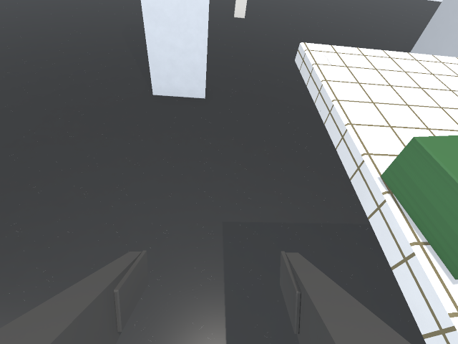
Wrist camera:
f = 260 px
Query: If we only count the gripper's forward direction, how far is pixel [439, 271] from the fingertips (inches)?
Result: 1.1 inches
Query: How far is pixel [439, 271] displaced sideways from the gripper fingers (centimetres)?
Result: Right 13.5 centimetres
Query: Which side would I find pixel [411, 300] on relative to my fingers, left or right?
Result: Right
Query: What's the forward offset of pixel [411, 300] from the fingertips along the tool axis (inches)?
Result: 1.4 inches
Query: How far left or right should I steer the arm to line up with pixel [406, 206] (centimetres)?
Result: Right 13.2 centimetres
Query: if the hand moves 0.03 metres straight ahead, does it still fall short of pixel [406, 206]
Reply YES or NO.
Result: YES
